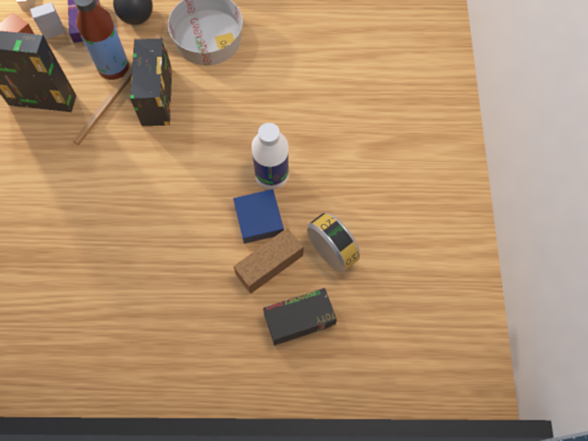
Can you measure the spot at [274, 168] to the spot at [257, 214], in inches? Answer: 3.0
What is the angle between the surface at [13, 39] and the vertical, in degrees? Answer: 90
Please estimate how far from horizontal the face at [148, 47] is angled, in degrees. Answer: 0
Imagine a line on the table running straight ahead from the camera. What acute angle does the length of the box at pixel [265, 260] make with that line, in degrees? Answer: 53
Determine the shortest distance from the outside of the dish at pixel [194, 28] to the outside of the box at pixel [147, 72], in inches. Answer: 1.0
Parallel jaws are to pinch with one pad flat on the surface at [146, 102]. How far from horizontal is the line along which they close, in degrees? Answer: 2
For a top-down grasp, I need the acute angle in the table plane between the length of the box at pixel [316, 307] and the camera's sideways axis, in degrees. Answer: 18
